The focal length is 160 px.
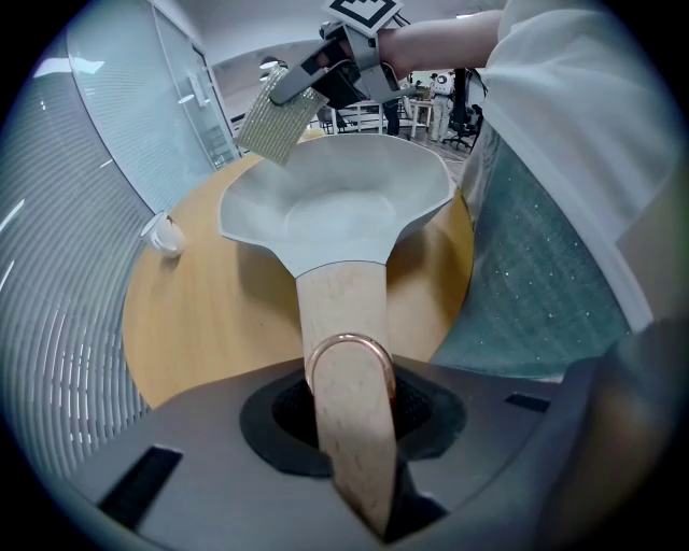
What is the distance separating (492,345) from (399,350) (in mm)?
107

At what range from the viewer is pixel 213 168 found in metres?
1.123

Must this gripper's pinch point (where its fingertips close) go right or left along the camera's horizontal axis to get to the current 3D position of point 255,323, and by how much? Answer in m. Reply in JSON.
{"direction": "left", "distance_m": 0.120}

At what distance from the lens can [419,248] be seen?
0.212 m

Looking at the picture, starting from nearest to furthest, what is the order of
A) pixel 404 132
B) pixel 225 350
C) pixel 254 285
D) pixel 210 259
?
pixel 225 350, pixel 254 285, pixel 210 259, pixel 404 132

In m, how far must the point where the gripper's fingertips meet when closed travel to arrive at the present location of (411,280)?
0.114

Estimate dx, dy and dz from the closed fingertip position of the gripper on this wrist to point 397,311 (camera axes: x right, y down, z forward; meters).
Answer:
(0.046, -0.011, 0.061)

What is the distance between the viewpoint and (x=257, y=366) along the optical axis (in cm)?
15.1

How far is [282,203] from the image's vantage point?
22.6 cm

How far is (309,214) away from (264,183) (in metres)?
0.082

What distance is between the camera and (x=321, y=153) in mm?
217

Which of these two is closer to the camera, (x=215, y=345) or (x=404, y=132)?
(x=215, y=345)

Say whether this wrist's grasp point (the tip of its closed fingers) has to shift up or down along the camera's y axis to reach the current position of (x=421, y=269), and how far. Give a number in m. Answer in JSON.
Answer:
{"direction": "up", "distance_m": 0.058}

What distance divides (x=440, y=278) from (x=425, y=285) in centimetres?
2.4

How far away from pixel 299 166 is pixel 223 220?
147mm

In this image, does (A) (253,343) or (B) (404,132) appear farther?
(B) (404,132)

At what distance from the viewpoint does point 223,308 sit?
19.1 cm

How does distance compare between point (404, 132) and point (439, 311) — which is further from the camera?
point (404, 132)

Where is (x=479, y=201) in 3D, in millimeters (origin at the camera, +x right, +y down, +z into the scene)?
(189, -103, 186)

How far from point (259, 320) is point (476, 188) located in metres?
0.358

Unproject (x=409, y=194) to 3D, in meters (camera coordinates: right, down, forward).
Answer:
(0.080, -0.103, 0.193)

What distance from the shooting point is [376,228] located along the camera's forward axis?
0.192 meters

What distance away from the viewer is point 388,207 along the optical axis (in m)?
0.214

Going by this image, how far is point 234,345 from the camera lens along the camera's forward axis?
16.3 centimetres

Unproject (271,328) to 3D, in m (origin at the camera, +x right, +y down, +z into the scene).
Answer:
(-0.088, 0.064, 0.172)

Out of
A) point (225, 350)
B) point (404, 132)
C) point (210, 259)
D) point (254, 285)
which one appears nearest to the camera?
point (225, 350)

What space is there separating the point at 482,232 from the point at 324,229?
200 mm
